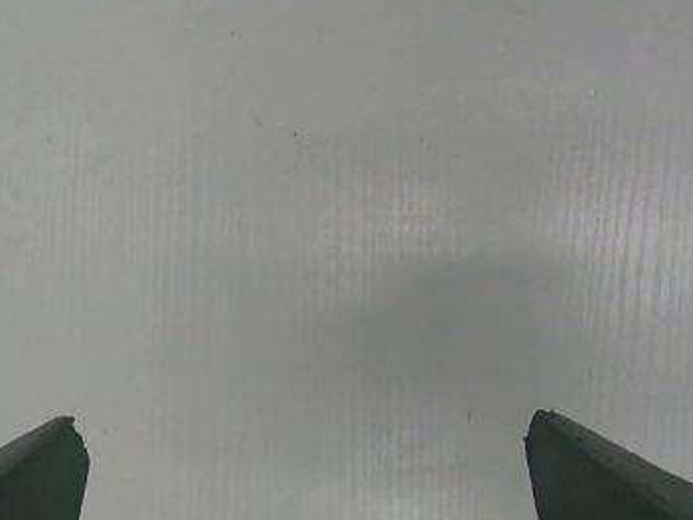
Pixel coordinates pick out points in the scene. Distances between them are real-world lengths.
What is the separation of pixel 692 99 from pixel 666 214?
1.55 inches

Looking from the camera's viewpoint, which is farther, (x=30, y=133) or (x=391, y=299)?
(x=30, y=133)

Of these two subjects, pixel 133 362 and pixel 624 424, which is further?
pixel 133 362

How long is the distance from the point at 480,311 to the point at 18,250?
194 mm

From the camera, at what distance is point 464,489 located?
11.50 inches

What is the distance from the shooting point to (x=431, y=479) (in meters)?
0.294

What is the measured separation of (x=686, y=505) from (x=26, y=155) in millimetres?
296

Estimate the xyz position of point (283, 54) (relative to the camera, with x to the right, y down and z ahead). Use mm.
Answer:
(-24, -77, 301)

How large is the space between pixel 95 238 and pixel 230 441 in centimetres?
10.1

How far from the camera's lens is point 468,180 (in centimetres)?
28.9

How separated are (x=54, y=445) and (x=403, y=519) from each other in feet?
0.650

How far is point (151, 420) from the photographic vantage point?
1.034ft

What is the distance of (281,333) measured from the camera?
304 mm

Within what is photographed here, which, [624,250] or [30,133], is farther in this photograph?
[30,133]

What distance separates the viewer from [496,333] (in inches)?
11.37

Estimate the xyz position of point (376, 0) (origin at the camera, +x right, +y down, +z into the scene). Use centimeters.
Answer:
(1.1, -9.4, 29.4)

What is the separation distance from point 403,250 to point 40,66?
16.7 centimetres

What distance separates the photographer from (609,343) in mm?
281

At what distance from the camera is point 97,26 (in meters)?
0.314

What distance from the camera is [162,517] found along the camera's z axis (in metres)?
0.315

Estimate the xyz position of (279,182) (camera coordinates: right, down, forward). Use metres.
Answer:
(-0.026, -0.029, 0.302)
